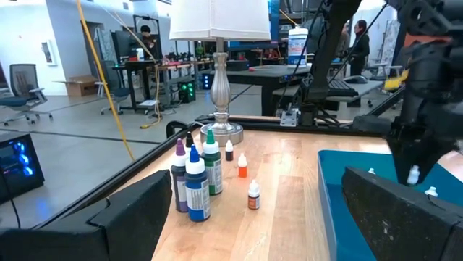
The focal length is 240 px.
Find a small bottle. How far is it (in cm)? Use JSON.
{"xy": [255, 189], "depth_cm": 38.4}
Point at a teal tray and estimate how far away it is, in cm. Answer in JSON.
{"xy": [449, 191], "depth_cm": 32.9}
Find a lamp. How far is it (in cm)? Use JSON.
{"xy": [219, 21], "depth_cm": 47.3}
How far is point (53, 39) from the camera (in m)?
4.71
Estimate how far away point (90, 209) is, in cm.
6.7
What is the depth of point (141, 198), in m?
0.08
